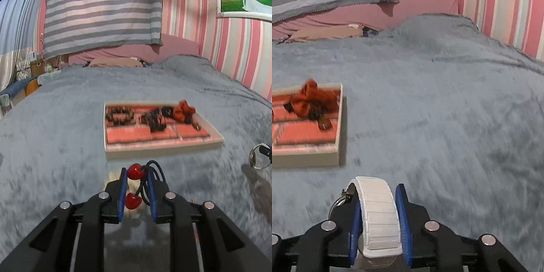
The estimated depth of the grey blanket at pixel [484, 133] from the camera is 33 centimetres.
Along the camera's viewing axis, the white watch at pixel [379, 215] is 9 centimetres out.
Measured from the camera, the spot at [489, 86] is 43 centimetres away.
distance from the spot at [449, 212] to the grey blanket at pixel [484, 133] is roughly 17 centimetres
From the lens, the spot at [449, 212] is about 21 centimetres away.
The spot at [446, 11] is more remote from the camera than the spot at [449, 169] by 135 centimetres.
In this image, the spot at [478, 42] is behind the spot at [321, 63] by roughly 33 centimetres.
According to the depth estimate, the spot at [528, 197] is 23 centimetres from the camera.
